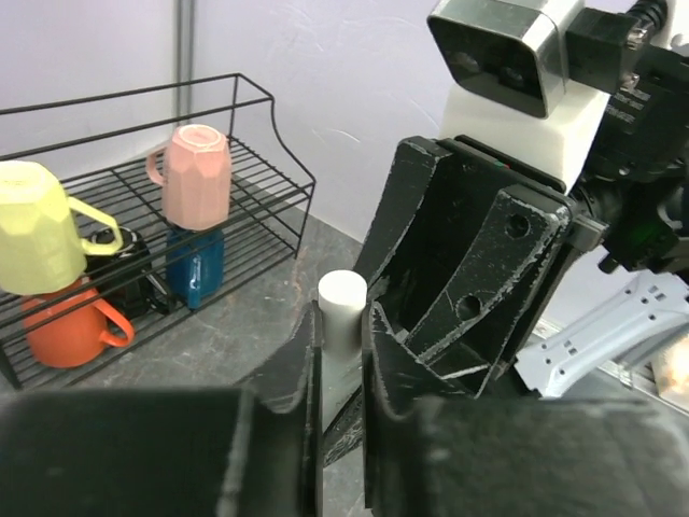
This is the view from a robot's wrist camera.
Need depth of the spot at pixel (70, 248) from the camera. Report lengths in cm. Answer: 41.2 centimeters
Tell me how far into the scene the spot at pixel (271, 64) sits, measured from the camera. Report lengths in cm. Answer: 76.0 centimeters
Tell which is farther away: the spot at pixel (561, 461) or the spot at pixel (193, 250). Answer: the spot at pixel (193, 250)
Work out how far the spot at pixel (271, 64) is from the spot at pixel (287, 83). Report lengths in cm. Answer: 4.4 centimeters
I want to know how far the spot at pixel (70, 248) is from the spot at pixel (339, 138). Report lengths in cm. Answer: 50.0 centimeters
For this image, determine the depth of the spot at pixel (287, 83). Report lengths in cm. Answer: 76.8 centimeters
